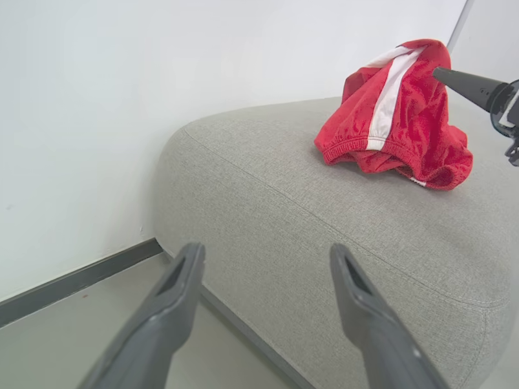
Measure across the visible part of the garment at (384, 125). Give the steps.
Actual size: about 17.2 cm
Endpoints: (314, 142), (447, 111)
Size in the image = sqrt((447 - 314)^2 + (142 - 111)^2) = 137 px
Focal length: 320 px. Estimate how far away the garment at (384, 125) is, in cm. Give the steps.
Distance = focal length * actual size / size in the image = 320 * 17.2 / 137 = 40.2 cm
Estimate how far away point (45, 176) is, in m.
0.447
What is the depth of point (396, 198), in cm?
39.9
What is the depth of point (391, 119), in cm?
38.3
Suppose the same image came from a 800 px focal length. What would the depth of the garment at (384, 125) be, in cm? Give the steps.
Distance = focal length * actual size / size in the image = 800 * 17.2 / 137 = 100.4 cm
